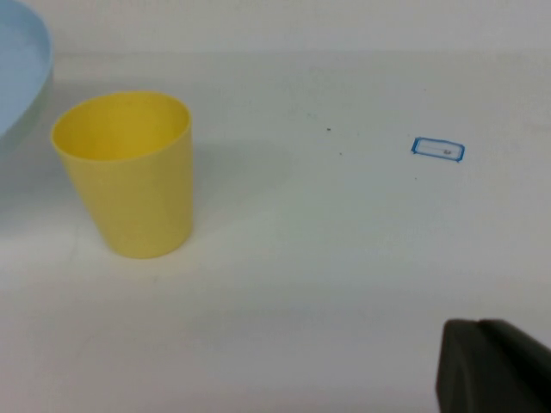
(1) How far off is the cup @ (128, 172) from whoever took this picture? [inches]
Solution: 10.6 in
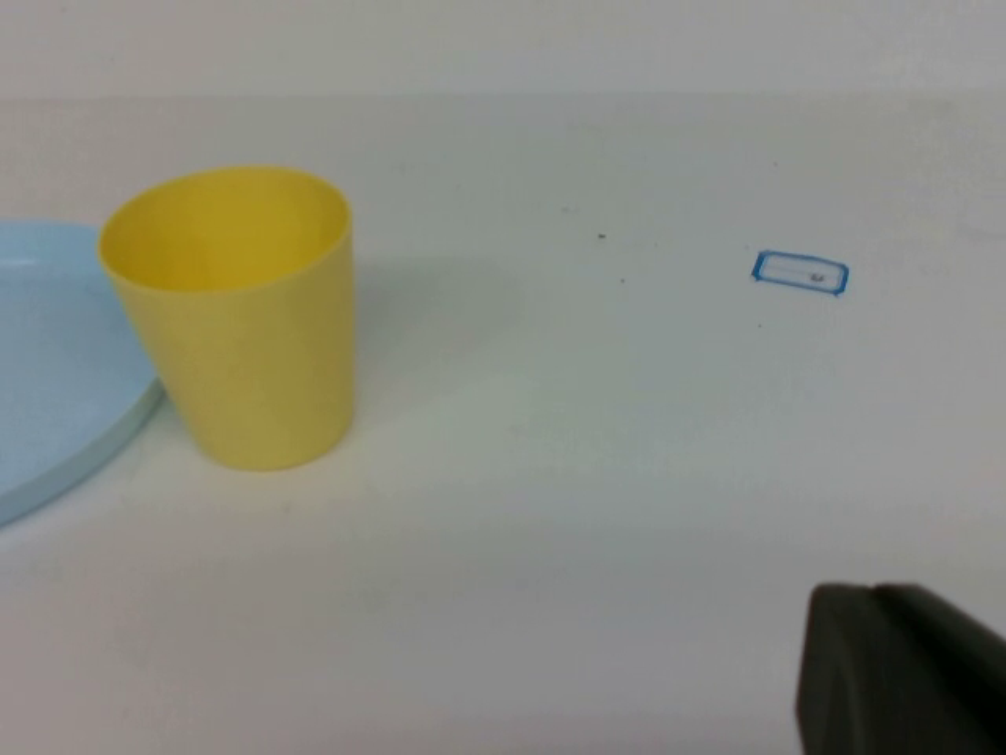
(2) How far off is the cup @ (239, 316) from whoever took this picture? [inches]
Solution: 10.6 in
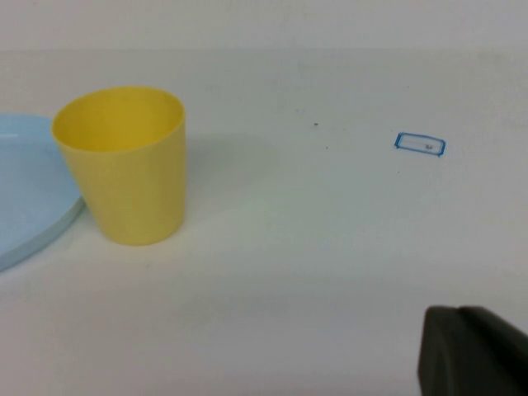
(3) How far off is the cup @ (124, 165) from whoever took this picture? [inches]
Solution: 10.6 in
